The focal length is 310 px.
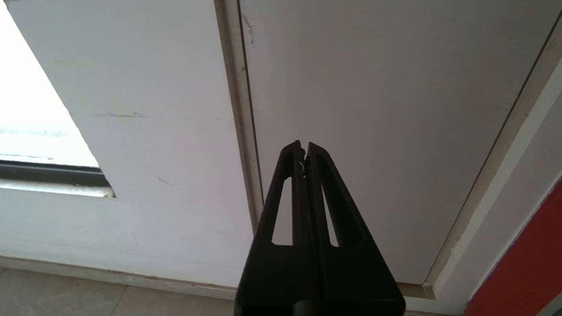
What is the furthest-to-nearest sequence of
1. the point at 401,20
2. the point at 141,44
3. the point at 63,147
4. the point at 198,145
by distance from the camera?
the point at 63,147, the point at 198,145, the point at 141,44, the point at 401,20

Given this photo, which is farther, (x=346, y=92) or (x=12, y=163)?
(x=12, y=163)

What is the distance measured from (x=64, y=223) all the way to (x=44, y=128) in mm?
356

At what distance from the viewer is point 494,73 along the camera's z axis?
0.549 m

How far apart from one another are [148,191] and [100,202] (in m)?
0.194

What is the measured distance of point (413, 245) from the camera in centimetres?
87.5

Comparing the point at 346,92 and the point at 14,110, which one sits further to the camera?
the point at 14,110

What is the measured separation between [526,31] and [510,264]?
540 mm

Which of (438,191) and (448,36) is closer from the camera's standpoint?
(448,36)

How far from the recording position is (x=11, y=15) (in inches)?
22.92

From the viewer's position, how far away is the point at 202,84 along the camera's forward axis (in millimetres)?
616

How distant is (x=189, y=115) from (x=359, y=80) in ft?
1.159

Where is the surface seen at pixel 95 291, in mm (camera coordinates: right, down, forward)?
(-750, 540, 1239)

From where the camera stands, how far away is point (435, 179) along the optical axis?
2.350ft

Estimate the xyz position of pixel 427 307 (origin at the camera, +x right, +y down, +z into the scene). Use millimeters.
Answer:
(479, 488, 1016)

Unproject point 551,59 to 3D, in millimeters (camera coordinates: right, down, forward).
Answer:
(438, -160, 519)

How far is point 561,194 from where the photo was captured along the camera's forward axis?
608mm

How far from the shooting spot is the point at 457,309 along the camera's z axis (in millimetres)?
990

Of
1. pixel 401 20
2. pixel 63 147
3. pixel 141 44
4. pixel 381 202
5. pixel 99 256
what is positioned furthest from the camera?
pixel 99 256

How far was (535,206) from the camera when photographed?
668 millimetres

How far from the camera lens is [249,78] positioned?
629 mm

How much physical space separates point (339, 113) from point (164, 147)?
0.408 metres

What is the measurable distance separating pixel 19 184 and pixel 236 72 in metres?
0.835
